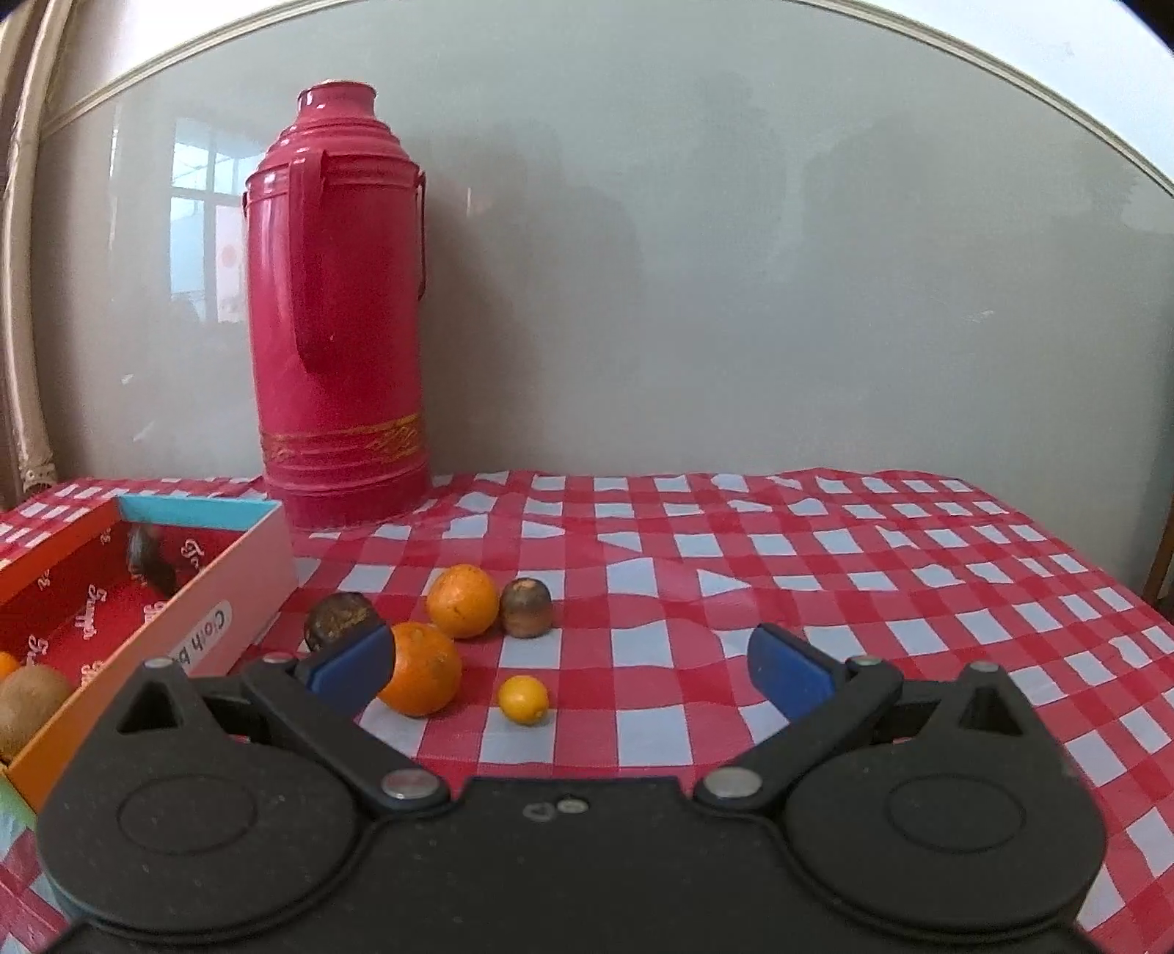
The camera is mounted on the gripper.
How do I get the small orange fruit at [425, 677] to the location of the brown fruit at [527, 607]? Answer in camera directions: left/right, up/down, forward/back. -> right 0.037 metres; up 0.017 metres; forward 0.063 metres
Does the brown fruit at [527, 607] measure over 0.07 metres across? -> no
